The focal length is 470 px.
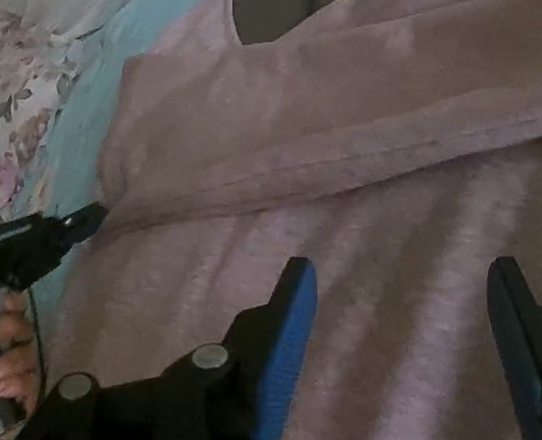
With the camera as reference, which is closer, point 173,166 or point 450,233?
point 450,233

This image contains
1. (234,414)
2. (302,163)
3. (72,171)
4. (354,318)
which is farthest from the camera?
(72,171)

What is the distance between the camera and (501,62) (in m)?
0.18

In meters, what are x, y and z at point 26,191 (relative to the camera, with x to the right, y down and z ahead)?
(-0.369, -0.027, 0.634)

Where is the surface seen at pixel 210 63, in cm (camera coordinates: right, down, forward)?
(-5.6, -12.8, 38.2)

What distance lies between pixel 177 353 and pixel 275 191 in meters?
0.11

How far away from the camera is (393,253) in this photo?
194mm

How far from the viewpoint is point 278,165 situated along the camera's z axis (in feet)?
0.86

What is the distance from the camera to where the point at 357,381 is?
0.18 metres

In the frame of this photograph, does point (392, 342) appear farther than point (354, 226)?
No

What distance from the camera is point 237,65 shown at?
1.127 feet

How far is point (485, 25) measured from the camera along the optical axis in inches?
7.77

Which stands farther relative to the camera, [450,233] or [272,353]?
[450,233]

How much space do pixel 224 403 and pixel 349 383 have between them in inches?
4.50

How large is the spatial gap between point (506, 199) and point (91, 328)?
0.29 m

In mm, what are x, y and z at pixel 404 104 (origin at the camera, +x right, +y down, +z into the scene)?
(64, -56, 219)

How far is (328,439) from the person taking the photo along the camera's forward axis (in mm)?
176

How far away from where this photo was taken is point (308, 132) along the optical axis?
25.8 centimetres

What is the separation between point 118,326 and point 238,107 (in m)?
0.17

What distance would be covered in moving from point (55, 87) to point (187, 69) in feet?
1.26

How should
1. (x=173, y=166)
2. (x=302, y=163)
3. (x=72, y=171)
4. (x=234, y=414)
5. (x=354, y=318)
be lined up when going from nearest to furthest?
(x=234, y=414), (x=354, y=318), (x=302, y=163), (x=173, y=166), (x=72, y=171)

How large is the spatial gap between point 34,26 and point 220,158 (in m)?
0.62

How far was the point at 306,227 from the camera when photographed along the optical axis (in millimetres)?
245
